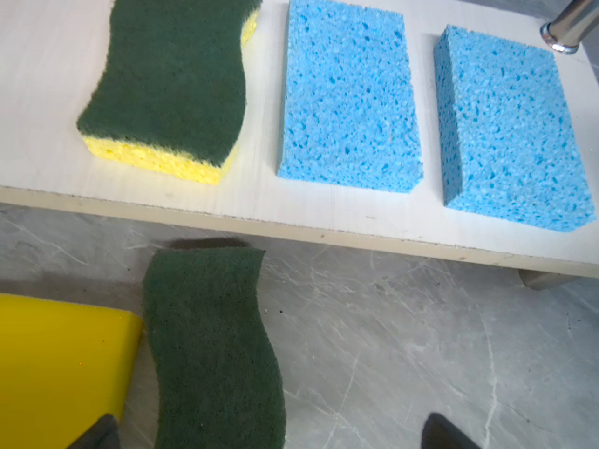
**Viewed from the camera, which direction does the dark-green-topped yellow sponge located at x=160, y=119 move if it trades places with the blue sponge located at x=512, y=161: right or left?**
right

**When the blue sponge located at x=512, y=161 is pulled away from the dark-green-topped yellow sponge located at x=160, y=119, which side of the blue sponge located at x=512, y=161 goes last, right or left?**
left

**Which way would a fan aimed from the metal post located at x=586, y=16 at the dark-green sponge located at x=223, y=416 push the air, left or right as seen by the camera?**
left

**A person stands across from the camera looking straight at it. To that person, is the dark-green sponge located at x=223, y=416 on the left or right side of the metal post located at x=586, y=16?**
right

